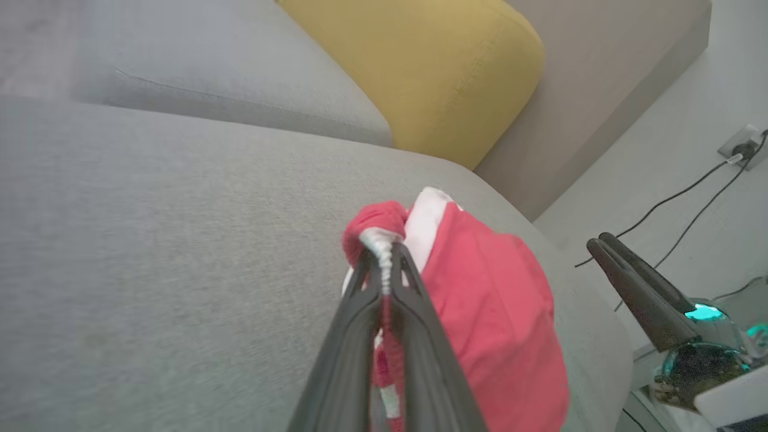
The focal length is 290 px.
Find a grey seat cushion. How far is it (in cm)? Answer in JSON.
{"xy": [206, 59], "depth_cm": 47.1}
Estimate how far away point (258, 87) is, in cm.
51.1
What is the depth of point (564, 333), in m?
0.357
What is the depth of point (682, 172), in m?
0.761
